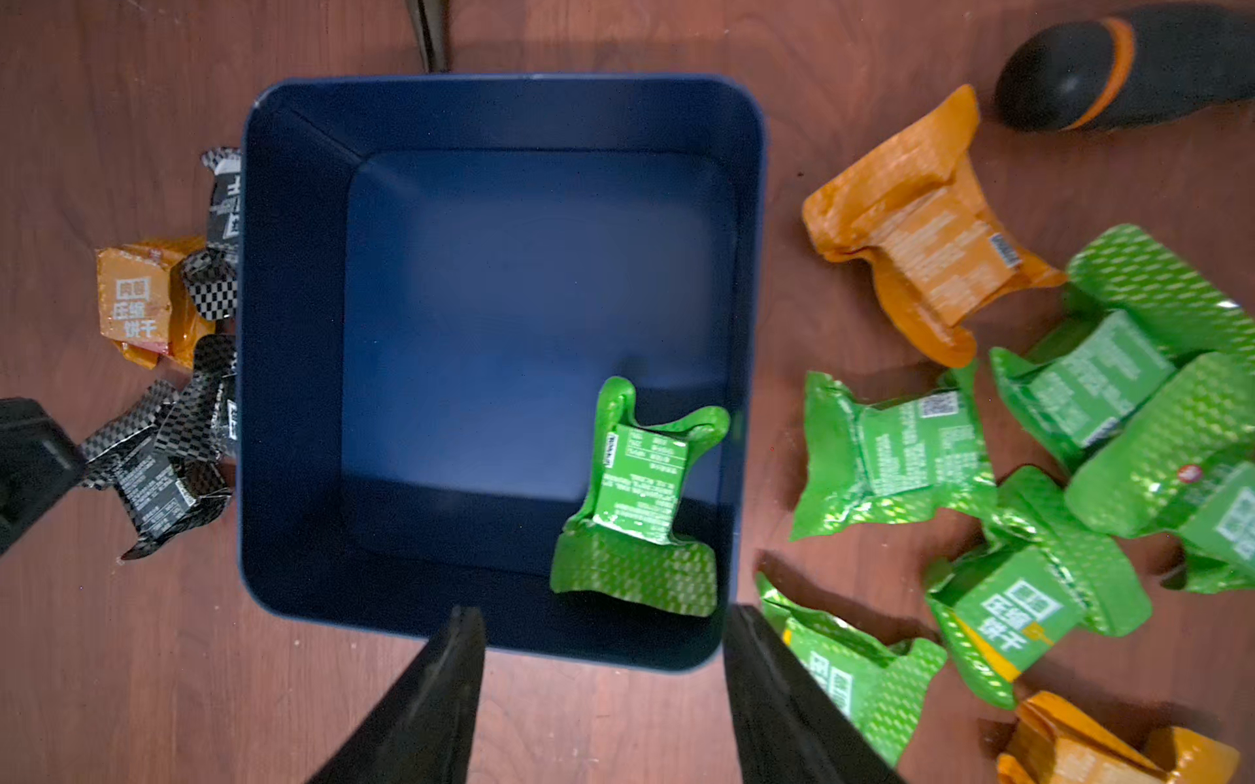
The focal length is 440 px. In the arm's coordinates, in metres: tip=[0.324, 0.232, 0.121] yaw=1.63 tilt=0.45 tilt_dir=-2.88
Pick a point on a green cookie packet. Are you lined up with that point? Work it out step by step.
Green cookie packet: at (895, 458)
Spot straight below the gripper: (635, 512)
Error right in the picture: about 0.104 m
Error up in the picture: about 0.023 m
Picture right, in the arm's axes = (cos(yaw), sin(yaw)) = (cos(1.63), sin(1.63)) = (-0.059, 0.998)
Picture up, in the arm's axes = (-sin(yaw), cos(yaw)) = (-0.998, -0.059)
Move = error right * picture right + error up * picture up = 0.104 * (-0.059, 0.998) + 0.023 * (-0.998, -0.059) = (-0.029, 0.102) m
New position = tip + move = (0.324, 0.232) + (-0.029, 0.102) = (0.295, 0.334) m
Distance to move = sqrt((-0.029)^2 + 0.102^2) = 0.106 m
Lined up (within 0.02 m)? 0.106 >= 0.02, so no
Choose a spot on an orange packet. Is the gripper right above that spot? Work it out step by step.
Orange packet: at (904, 213)
Spot straight below the gripper: (635, 512)
Error right in the picture: about 0.105 m
Error up in the picture: about 0.114 m
Picture right, in the arm's axes = (cos(yaw), sin(yaw)) = (cos(1.63), sin(1.63)) = (-0.059, 0.998)
Picture up, in the arm's axes = (-sin(yaw), cos(yaw)) = (-0.998, -0.059)
Move = error right * picture right + error up * picture up = 0.105 * (-0.059, 0.998) + 0.114 * (-0.998, -0.059) = (-0.120, 0.098) m
New position = tip + move = (0.324, 0.232) + (-0.120, 0.098) = (0.204, 0.330) m
Distance to move = sqrt((-0.120)^2 + 0.098^2) = 0.155 m
Lined up (within 0.02 m)? 0.155 >= 0.02, so no
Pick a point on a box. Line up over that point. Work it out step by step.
Box: at (503, 235)
Spot straight below the gripper: (635, 512)
Error right in the picture: about -0.064 m
Error up in the picture: about 0.114 m
Picture right, in the arm's axes = (cos(yaw), sin(yaw)) = (cos(1.63), sin(1.63)) = (-0.059, 0.998)
Picture up, in the arm's axes = (-sin(yaw), cos(yaw)) = (-0.998, -0.059)
Move = error right * picture right + error up * picture up = -0.064 * (-0.059, 0.998) + 0.114 * (-0.998, -0.059) = (-0.110, -0.071) m
New position = tip + move = (0.324, 0.232) + (-0.110, -0.071) = (0.214, 0.161) m
Distance to move = sqrt((-0.110)^2 + (-0.071)^2) = 0.131 m
Lined up already (within 0.02 m)? 0.131 >= 0.02, so no
